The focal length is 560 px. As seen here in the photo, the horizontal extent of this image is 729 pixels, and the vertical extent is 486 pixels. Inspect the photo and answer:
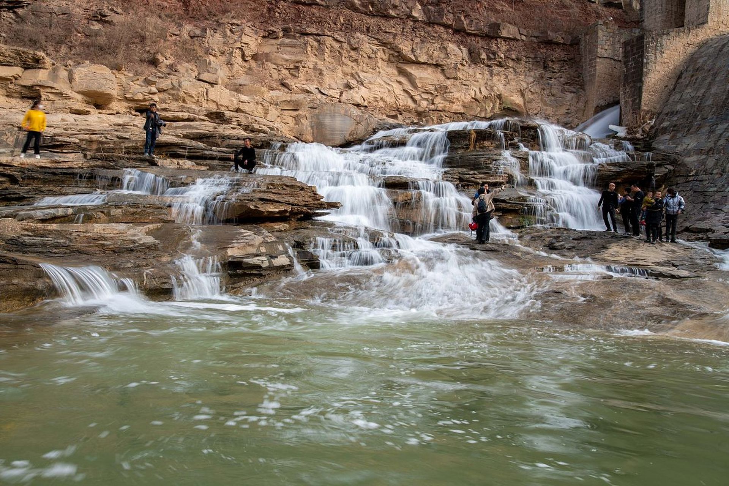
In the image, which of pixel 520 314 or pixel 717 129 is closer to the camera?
pixel 520 314

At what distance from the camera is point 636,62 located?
21891 mm

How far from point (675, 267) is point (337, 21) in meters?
19.2

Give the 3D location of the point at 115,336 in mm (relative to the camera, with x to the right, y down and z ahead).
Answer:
(-2511, 940, 5637)

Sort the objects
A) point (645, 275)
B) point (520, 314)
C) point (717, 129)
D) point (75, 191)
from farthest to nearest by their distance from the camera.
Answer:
point (717, 129), point (75, 191), point (645, 275), point (520, 314)

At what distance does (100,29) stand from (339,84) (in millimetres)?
9524

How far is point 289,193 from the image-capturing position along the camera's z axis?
478 inches

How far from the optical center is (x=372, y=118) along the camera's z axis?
73.4ft

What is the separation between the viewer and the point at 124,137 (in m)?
15.8

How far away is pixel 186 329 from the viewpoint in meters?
6.16

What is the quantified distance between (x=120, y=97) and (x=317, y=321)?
15.3 m

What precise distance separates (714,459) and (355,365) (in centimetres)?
266

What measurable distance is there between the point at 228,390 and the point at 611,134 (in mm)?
21410

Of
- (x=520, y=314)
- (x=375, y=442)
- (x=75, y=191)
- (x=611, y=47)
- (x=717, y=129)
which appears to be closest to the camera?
(x=375, y=442)

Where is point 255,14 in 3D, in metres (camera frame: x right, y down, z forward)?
(-4.73, -9.88, 24.22)

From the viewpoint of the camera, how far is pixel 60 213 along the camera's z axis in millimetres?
9648

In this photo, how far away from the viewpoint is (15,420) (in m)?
3.16

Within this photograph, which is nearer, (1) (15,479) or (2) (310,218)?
(1) (15,479)

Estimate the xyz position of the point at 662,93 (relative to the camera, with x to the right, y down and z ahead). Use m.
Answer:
(11.44, -5.75, 21.44)

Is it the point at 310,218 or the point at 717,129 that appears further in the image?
the point at 717,129

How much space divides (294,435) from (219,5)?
24.3m

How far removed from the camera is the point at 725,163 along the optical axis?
16.7m

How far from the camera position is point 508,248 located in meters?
11.6
